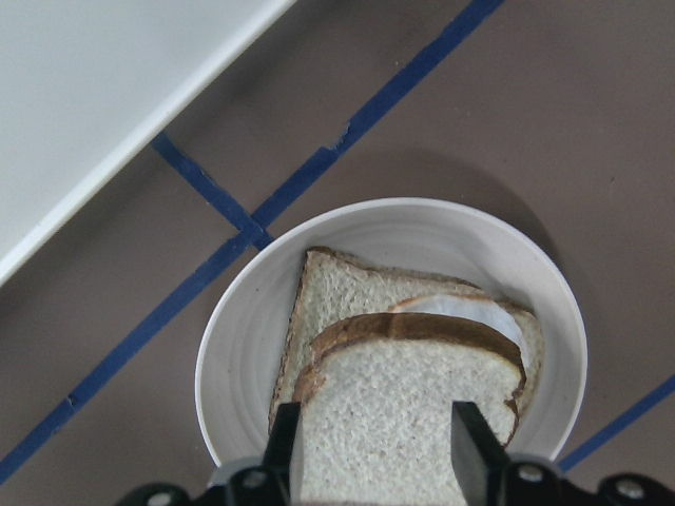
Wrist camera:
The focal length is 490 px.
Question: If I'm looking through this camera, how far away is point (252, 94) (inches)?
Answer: ~8.9 inches

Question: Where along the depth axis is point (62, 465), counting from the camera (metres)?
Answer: ~0.276 metres

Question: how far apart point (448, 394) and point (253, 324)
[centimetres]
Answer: ~10.4 centimetres

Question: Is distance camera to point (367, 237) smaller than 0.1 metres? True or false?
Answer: false

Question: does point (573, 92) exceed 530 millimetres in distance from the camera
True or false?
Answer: false

